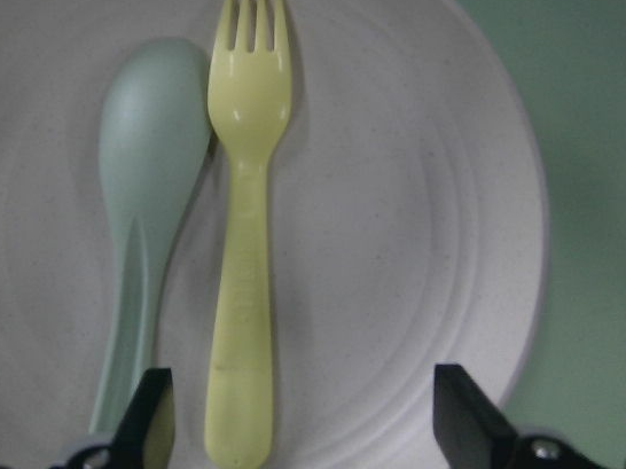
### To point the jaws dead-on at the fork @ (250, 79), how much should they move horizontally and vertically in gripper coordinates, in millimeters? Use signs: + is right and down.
[-15, -93]

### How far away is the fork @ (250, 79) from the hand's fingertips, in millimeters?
95

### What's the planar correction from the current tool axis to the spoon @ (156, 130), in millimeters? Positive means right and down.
[-44, -77]

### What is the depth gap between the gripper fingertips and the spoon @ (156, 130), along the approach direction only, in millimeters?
10

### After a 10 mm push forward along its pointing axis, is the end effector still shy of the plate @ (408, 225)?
yes

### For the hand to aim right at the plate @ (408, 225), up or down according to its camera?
up

